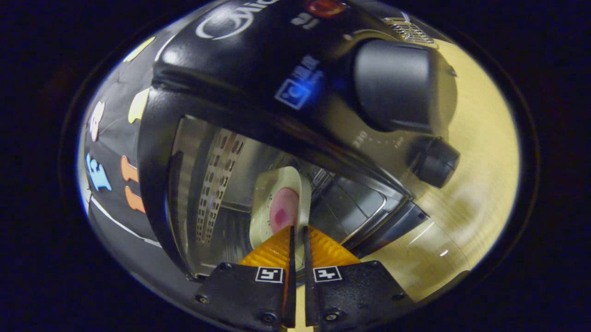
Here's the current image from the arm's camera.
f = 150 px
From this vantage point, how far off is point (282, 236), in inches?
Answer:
4 inches
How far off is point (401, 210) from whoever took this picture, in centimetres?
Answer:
12 centimetres
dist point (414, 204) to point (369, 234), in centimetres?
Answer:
6 centimetres
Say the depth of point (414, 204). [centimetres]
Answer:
11 centimetres
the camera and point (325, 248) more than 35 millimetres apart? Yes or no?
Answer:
Yes
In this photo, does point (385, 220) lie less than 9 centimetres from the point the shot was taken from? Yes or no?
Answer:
No
